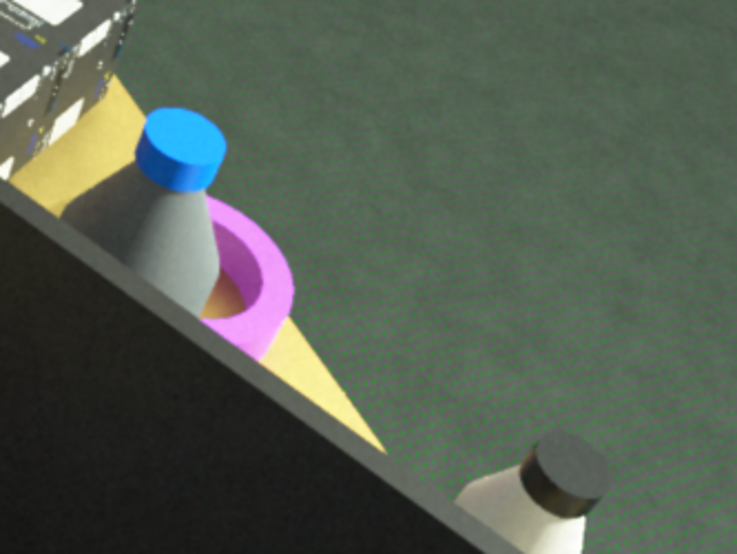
Need depth of the spot at pixel (421, 397) from the camera.
=> 173.8 centimeters.
Which one is closer up, the spot at pixel (251, 185) or the spot at pixel (136, 251)?
=> The spot at pixel (136, 251).
Tell me the distance from the camera to the spot at pixel (40, 448).
=> 42.0 centimeters.
How much larger is the depth of the spot at pixel (552, 532) than that of the spot at pixel (52, 384)?
=> 12.3 centimeters.
Please report the distance between the lens and the spot at pixel (182, 278).
=> 51.5 centimeters.
Could you tell me how far apart the spot at pixel (136, 251) and the spot at pixel (52, 384) really are?
=> 10.8 centimeters.
Determine the distance from the spot at pixel (251, 185) to the spot at pixel (421, 397).
=> 38.1 centimeters.
